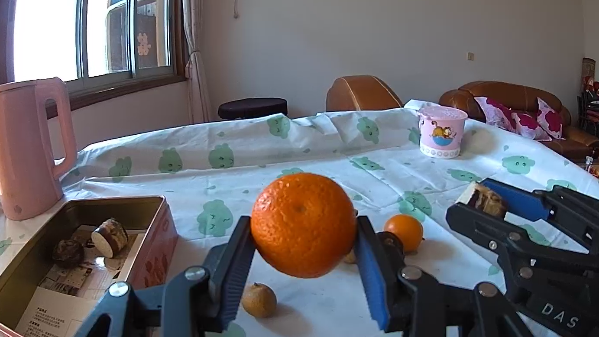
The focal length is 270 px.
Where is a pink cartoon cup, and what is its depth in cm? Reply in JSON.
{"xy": [441, 126], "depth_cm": 43.1}
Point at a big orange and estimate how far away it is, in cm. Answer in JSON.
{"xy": [302, 218], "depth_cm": 9.8}
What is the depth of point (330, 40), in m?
2.38
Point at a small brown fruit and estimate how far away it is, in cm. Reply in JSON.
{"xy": [259, 302], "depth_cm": 16.0}
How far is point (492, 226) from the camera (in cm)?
11.2
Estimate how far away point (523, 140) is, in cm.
37.5
